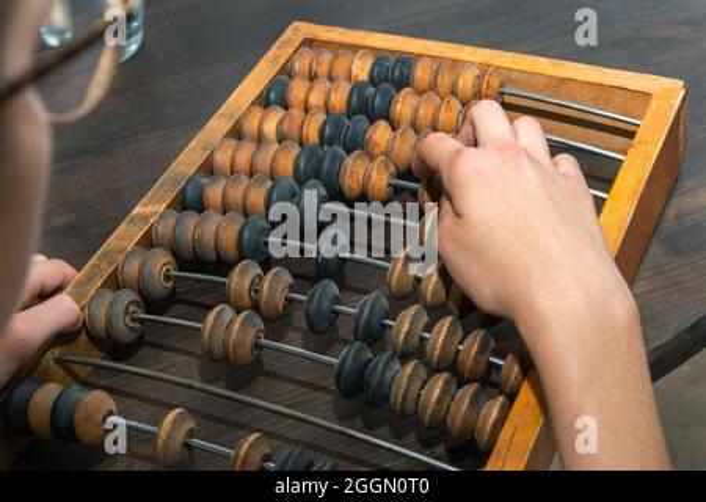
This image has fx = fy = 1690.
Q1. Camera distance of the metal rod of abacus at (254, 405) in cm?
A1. approx. 71.3 centimetres

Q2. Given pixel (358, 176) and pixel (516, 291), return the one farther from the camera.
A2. pixel (358, 176)

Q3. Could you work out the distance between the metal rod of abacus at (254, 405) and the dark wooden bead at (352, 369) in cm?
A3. approx. 4.4 centimetres

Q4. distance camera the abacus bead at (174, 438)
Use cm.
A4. approx. 69.8 centimetres

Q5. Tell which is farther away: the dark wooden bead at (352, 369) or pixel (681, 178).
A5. pixel (681, 178)

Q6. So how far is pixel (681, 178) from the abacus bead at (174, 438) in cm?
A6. approx. 28.9 centimetres

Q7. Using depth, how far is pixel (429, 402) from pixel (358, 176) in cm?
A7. approx. 14.9 centimetres

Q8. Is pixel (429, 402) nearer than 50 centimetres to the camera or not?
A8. no

